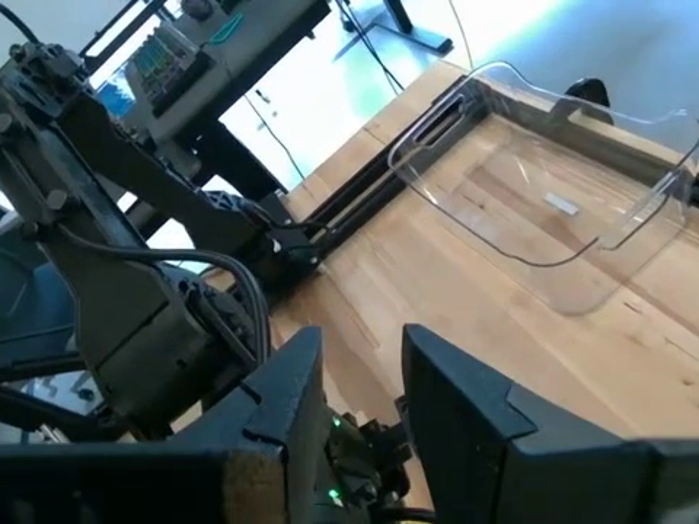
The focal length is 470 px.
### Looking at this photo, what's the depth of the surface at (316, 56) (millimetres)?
Somewhere near 2912 millimetres.

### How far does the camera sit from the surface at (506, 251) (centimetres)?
About 51.6 centimetres.

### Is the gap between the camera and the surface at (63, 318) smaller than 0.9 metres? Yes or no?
No

